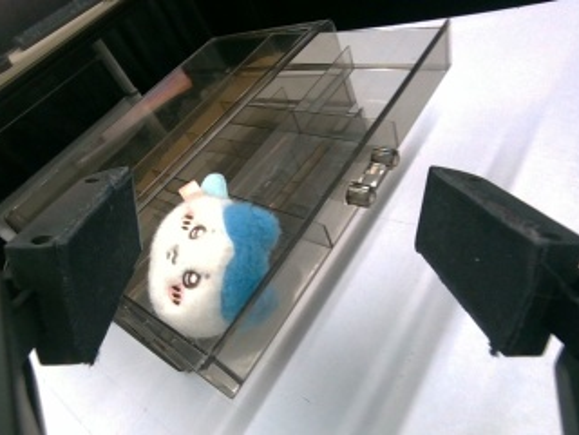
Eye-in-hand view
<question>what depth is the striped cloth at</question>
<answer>Not visible.</answer>
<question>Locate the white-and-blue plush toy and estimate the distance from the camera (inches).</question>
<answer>(210, 252), 6.3 inches</answer>
